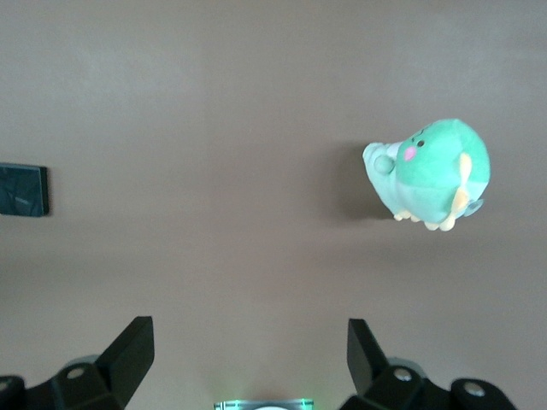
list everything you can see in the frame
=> A teal plush toy, a dark rectangular object at the left edge, two black gripper fingers and part of a teal-lit item at the bottom, all on a plain grey surface.
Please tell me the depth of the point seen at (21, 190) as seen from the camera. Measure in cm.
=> The camera is 52.2 cm from the point seen at (21, 190).
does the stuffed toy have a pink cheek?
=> Yes, it does.
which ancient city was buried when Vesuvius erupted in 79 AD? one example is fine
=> Pompeii was buried by the eruption of Vesuvius in 79 AD.
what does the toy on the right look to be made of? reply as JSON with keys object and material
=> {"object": "toy", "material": "soft plush fabric"}
